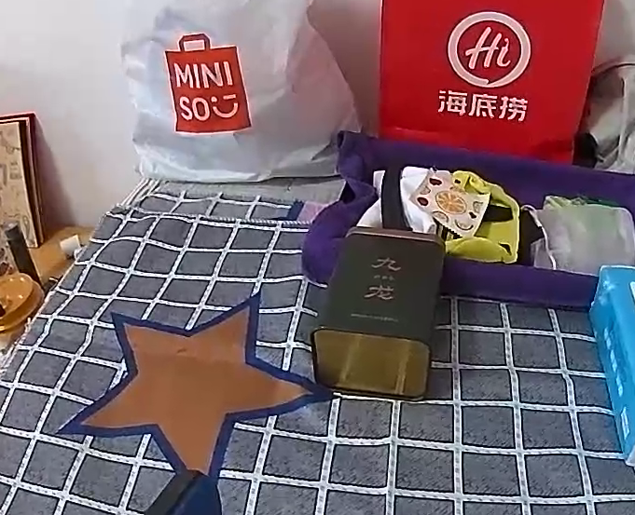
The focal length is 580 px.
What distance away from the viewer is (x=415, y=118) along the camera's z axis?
62.1cm

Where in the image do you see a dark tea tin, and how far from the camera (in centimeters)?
[377,313], 37.7 centimeters

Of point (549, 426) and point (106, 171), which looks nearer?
point (549, 426)

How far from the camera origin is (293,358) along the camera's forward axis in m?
0.427

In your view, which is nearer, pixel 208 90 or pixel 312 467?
pixel 312 467

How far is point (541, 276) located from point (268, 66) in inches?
12.35

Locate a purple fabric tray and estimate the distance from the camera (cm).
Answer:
[546, 285], 44.8 cm

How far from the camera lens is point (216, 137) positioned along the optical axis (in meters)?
0.579

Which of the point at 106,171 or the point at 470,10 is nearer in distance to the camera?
the point at 470,10

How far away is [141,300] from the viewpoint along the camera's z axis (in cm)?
48.8

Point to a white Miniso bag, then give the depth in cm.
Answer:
(215,63), 52.4 cm

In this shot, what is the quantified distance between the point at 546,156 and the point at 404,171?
196 mm

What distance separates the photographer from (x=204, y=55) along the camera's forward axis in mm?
521

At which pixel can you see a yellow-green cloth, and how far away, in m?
(499, 239), 0.491 m

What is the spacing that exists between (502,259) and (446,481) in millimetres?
207

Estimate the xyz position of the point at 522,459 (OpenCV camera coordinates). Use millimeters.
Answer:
(133, 134, 346)

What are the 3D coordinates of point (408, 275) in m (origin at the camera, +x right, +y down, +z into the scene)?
(0.065, 0.013, 0.406)

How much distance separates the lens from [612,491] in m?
0.312

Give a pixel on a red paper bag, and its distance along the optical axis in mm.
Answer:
(490, 43), 547 mm

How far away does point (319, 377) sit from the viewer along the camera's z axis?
40.2 centimetres

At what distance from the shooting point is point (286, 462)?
0.354 m

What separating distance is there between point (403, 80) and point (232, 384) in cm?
37.2
